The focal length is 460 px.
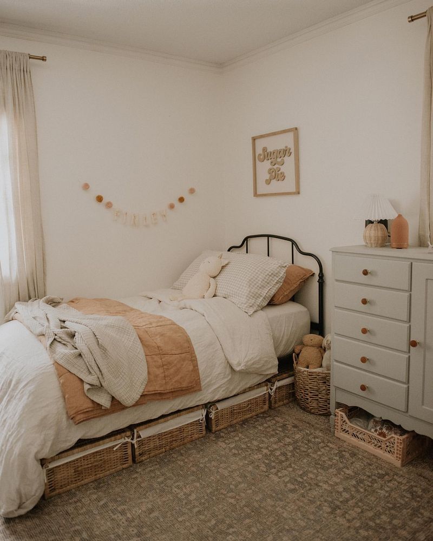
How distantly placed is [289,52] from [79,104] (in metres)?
1.64

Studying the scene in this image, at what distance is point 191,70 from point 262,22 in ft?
3.17

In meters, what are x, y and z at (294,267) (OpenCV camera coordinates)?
(0.59, -0.02, 3.46)

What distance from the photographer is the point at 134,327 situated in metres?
2.69

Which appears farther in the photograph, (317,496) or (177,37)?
(177,37)

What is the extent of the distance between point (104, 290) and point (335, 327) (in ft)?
6.14

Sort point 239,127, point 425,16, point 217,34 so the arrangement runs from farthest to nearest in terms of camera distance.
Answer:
point 239,127 → point 217,34 → point 425,16

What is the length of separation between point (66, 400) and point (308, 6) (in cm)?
275

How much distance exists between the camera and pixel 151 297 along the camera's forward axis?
359cm

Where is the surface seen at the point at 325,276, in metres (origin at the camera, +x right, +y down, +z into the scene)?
(0.81, 0.05, 3.42)

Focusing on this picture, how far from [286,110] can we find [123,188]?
1.43 m

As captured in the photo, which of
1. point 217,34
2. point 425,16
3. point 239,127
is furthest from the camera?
point 239,127

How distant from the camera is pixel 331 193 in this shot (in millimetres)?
3297

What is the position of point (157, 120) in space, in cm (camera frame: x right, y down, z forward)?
(-49, -126, 384)

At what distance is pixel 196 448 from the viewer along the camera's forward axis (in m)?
2.64

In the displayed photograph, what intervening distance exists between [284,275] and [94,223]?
1525 mm

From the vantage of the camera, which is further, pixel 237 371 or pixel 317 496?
pixel 237 371

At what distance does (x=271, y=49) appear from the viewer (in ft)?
11.8

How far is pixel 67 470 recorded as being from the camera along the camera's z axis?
89.3 inches

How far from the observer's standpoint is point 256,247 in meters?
4.02

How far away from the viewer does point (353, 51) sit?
119 inches

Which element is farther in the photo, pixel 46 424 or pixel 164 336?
pixel 164 336

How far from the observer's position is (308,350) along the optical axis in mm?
3104
